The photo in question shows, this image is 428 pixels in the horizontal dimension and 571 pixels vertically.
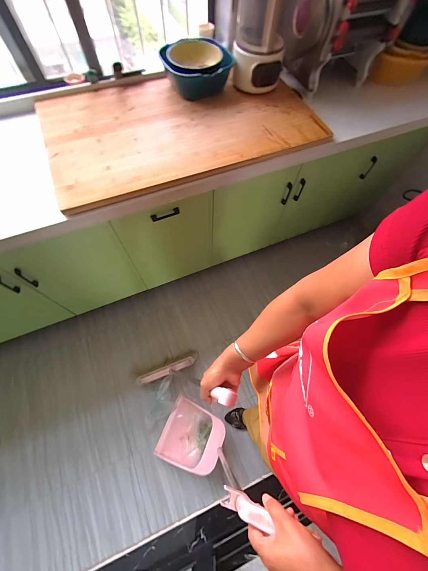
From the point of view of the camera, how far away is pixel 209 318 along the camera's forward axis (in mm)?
1435

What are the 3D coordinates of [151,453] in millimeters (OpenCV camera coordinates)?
(-286, 769, 1109)

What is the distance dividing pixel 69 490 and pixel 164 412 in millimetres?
486

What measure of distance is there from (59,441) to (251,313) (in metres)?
1.155

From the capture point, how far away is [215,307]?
1.461 metres

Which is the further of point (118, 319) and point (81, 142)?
point (118, 319)

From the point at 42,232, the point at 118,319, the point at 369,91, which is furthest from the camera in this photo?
the point at 118,319

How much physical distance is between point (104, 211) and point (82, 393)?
958 millimetres

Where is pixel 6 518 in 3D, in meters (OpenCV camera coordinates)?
(-0.868, 0.974, 1.011)

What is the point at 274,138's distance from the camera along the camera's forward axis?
862 mm

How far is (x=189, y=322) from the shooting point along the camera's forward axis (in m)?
1.406

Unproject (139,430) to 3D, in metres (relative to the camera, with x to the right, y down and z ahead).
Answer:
(-0.349, 0.683, 1.140)

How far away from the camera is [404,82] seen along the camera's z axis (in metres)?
1.064

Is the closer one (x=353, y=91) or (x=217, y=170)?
(x=217, y=170)

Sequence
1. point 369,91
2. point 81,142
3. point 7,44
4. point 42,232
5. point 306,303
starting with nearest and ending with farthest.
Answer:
point 306,303 → point 42,232 → point 81,142 → point 7,44 → point 369,91

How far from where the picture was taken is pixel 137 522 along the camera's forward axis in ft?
3.320

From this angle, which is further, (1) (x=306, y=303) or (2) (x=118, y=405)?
(2) (x=118, y=405)

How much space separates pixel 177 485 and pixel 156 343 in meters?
0.648

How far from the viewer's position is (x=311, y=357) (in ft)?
0.757

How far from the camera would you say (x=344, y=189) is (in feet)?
4.195

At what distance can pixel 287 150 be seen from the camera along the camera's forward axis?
851 millimetres

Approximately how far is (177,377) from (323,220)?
1.266 metres

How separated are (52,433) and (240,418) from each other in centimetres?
88.7
